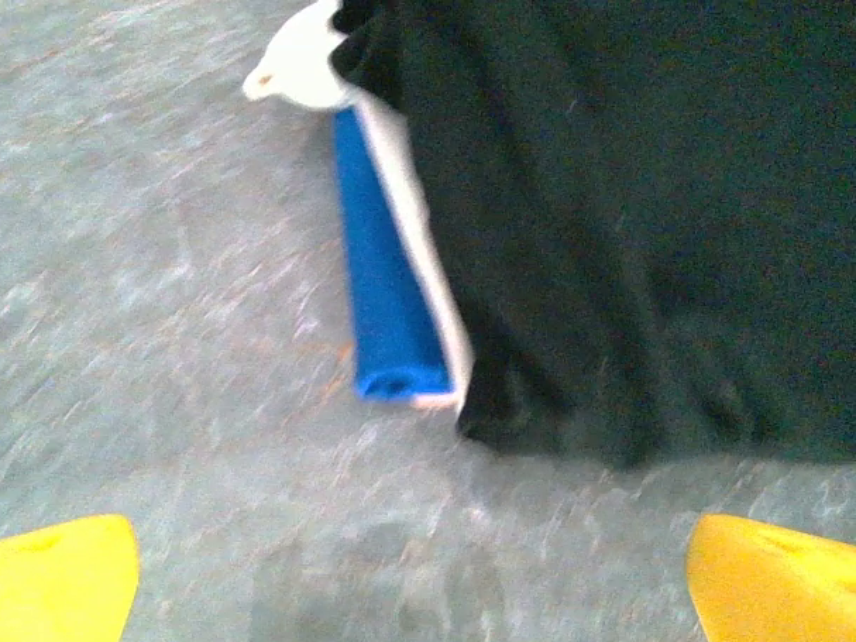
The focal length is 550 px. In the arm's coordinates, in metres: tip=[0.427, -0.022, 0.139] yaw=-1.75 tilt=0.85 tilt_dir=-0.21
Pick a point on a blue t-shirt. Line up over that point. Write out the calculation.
Blue t-shirt: pixel (384, 270)
Spot straight below the gripper: (400, 553)
Offset right in the image ≈ -0.008 m
Offset up in the image ≈ 0.095 m
Image right, in the arm's axes = (cos(yaw), sin(yaw)) = (cos(-1.75), sin(-1.75)) = (-0.178, -0.984)
Image up, in the arm's axes = (-sin(yaw), cos(yaw)) = (0.984, -0.178)
Move = offset right × image right + offset up × image up = -0.008 × (-0.178, -0.984) + 0.095 × (0.984, -0.178) = (0.095, -0.009) m
New position = tip + move = (0.427, -0.022) + (0.095, -0.009) = (0.522, -0.031) m
Length of the move = √(0.095² + (-0.009)²) = 0.095 m
Lined up already (within 0.02 m)? 0.095 ≥ 0.02, so no
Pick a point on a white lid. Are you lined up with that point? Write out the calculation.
White lid: pixel (299, 72)
Spot straight below the gripper: (400, 553)
Offset right in the image ≈ -0.044 m
Offset up in the image ≈ 0.183 m
Image right, in the arm's axes = (cos(yaw), sin(yaw)) = (cos(-1.75), sin(-1.75)) = (-0.178, -0.984)
Image up, in the arm's axes = (-sin(yaw), cos(yaw)) = (0.984, -0.178)
Move = offset right × image right + offset up × image up = -0.044 × (-0.178, -0.984) + 0.183 × (0.984, -0.178) = (0.188, 0.011) m
New position = tip + move = (0.427, -0.022) + (0.188, 0.011) = (0.615, -0.011) m
Length of the move = √(0.188² + 0.011²) = 0.188 m
Lined up (within 0.02 m)? 0.188 ≥ 0.02, so no
